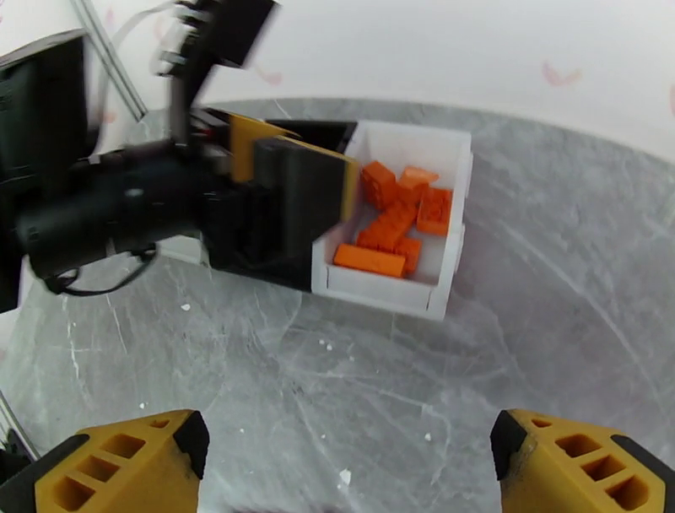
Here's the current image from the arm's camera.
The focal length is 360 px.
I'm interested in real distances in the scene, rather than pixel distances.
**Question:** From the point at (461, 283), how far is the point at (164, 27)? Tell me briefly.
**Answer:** 68.6 cm

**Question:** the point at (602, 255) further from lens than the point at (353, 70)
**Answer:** no

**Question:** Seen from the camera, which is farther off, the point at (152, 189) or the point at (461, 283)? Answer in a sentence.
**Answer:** It's the point at (461, 283).

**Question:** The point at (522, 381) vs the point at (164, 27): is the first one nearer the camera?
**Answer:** yes

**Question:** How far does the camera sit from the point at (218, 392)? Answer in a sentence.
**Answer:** It's 31.1 cm away.

